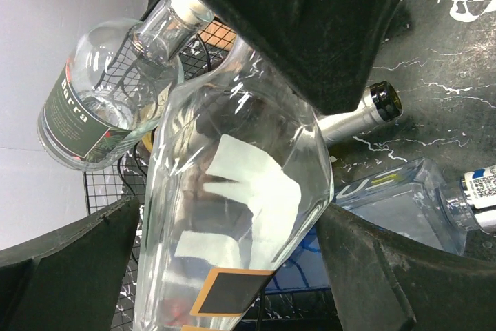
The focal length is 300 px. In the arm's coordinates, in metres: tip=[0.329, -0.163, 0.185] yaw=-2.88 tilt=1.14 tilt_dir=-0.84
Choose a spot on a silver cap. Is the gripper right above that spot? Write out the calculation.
Silver cap: pixel (494, 192)
Spot straight below the gripper: (357, 196)
Gap right in the image ≈ 0.098 m
Gap up in the image ≈ 0.006 m
Image right, in the arm's axes = (cos(yaw), sin(yaw)) = (cos(-2.88), sin(-2.88)) = (-0.966, -0.259)
Image up, in the arm's axes = (-sin(yaw), cos(yaw)) = (0.259, -0.966)
Move = gap right × image right + gap up × image up = 0.098 × (-0.966, -0.259) + 0.006 × (0.259, -0.966) = (-0.093, -0.031) m
Goal = tip + move = (0.329, -0.163) + (-0.093, -0.031) = (0.236, -0.194) m
Distance to move = √((-0.093)² + (-0.031)²) = 0.098 m
Lined up (within 0.02 m)? 0.098 ≥ 0.02, so no
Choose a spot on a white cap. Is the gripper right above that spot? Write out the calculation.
White cap: pixel (191, 15)
Spot straight below the gripper: (357, 196)
Gap right in the image ≈ -0.039 m
Gap up in the image ≈ 0.118 m
Image right, in the arm's axes = (cos(yaw), sin(yaw)) = (cos(-2.88), sin(-2.88)) = (-0.966, -0.259)
Image up, in the arm's axes = (-sin(yaw), cos(yaw)) = (0.259, -0.966)
Move = gap right × image right + gap up × image up = -0.039 × (-0.966, -0.259) + 0.118 × (0.259, -0.966) = (0.068, -0.104) m
Goal = tip + move = (0.329, -0.163) + (0.068, -0.104) = (0.397, -0.267) m
Distance to move = √(0.068² + (-0.104)²) = 0.124 m
Lined up (within 0.02 m)? 0.124 ≥ 0.02, so no
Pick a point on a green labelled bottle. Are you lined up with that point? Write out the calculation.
Green labelled bottle: pixel (120, 75)
Spot straight below the gripper: (357, 196)
Gap right in the image ≈ -0.107 m
Gap up in the image ≈ 0.093 m
Image right, in the arm's axes = (cos(yaw), sin(yaw)) = (cos(-2.88), sin(-2.88)) = (-0.966, -0.259)
Image up, in the arm's axes = (-sin(yaw), cos(yaw)) = (0.259, -0.966)
Move = gap right × image right + gap up × image up = -0.107 × (-0.966, -0.259) + 0.093 × (0.259, -0.966) = (0.127, -0.062) m
Goal = tip + move = (0.329, -0.163) + (0.127, -0.062) = (0.456, -0.225) m
Distance to move = √(0.127² + (-0.062)²) = 0.141 m
Lined up (within 0.02 m)? 0.141 ≥ 0.02, so no
